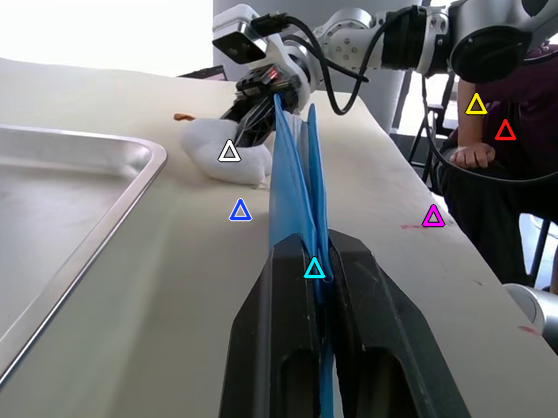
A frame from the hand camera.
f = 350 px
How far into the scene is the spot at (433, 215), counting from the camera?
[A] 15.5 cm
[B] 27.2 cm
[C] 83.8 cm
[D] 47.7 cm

[B] 27.2 cm

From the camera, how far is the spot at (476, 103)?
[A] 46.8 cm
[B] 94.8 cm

[B] 94.8 cm

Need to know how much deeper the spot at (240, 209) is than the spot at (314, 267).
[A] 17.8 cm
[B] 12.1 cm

[A] 17.8 cm

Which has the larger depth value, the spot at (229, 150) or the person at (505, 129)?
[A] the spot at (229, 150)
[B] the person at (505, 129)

[B] the person at (505, 129)

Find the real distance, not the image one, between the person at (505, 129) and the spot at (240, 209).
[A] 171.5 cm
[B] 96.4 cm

[B] 96.4 cm

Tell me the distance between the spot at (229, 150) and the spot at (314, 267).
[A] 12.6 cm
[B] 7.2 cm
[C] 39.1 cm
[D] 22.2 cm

[D] 22.2 cm

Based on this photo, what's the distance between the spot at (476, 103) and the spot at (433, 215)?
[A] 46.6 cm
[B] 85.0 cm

[B] 85.0 cm

